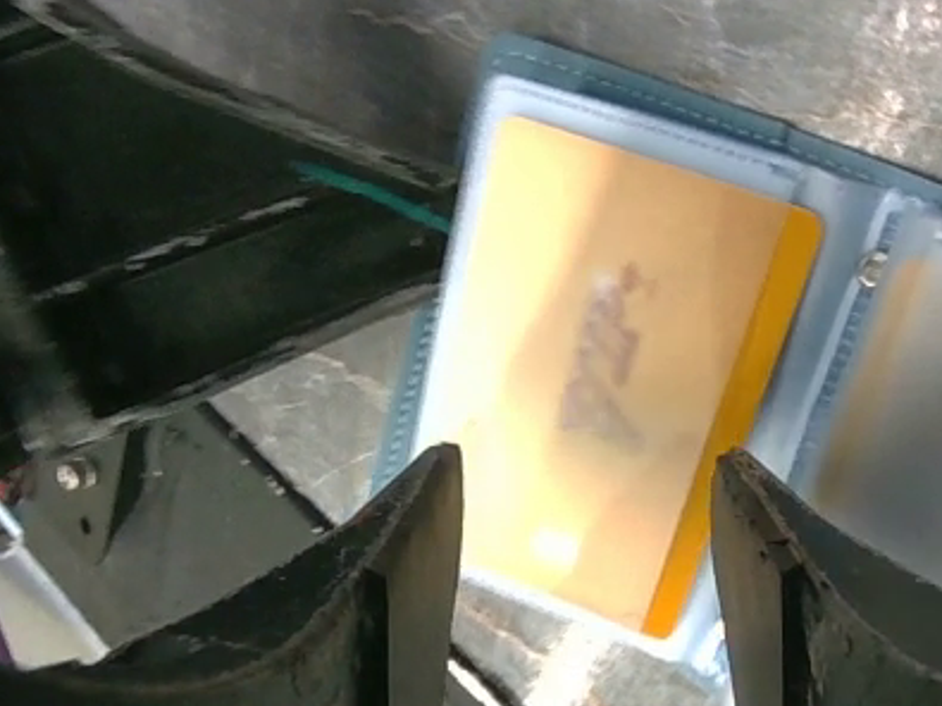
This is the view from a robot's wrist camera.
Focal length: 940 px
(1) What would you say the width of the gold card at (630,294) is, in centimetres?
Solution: About 5 cm across.
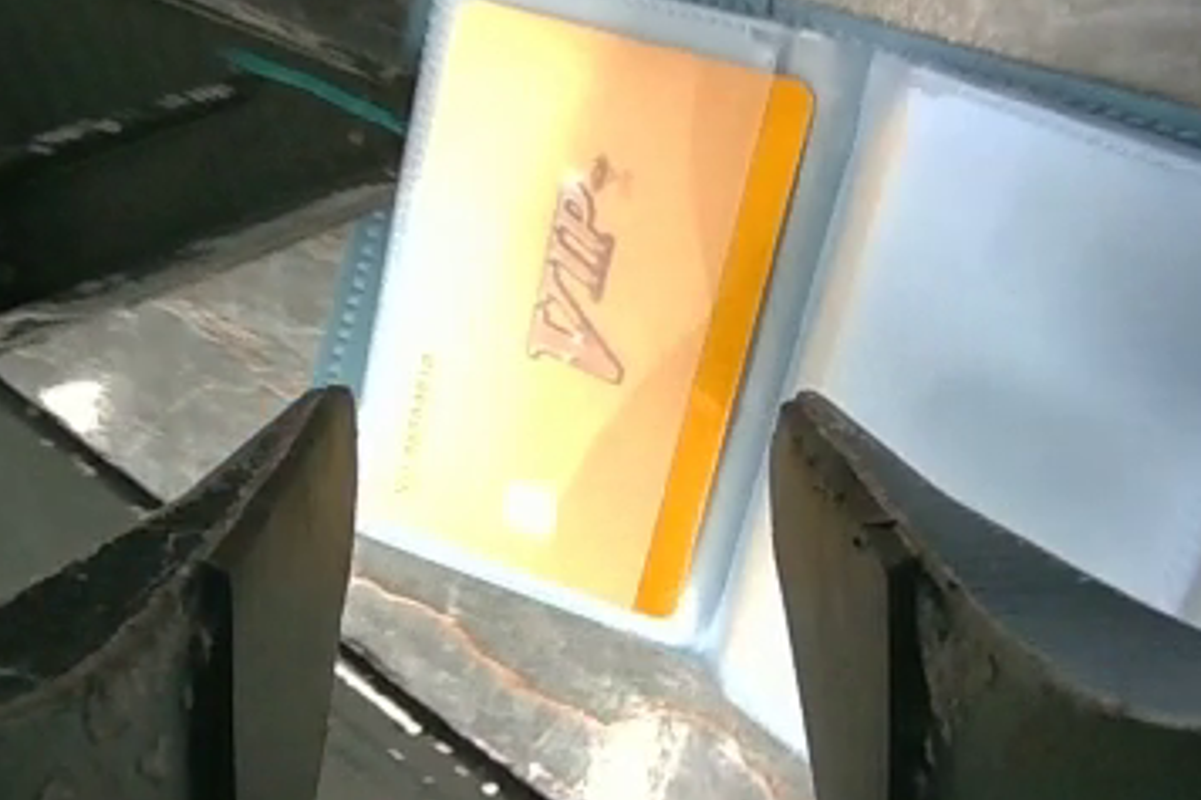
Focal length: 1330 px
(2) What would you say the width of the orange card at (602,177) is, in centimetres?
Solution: About 6 cm across.
